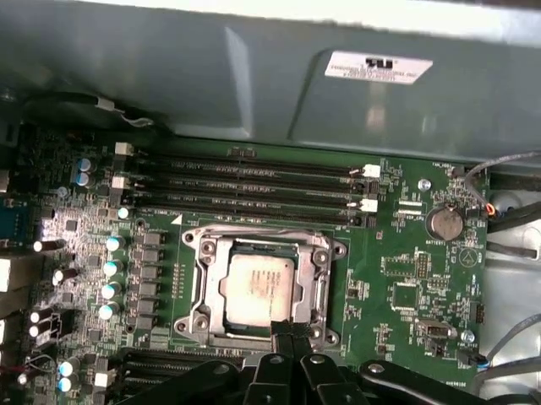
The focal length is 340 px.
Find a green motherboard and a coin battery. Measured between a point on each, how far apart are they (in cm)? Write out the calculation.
Green motherboard: at (406, 279), depth ≈ 21.2 cm
Coin battery: at (444, 221), depth ≈ 20.8 cm
Gap in the image plane ≈ 4.3 cm
Depth gap = 21.2 - 20.8 = 0.4 cm
Straight-line distance = √(gap in the image plane² + depth gap²) = √(4.3² + 0.4²) = 4.3 cm
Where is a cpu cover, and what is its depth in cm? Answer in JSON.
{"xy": [204, 283], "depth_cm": 20.4}
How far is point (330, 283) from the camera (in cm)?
21.1
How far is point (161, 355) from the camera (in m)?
0.202
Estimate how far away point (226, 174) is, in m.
0.209
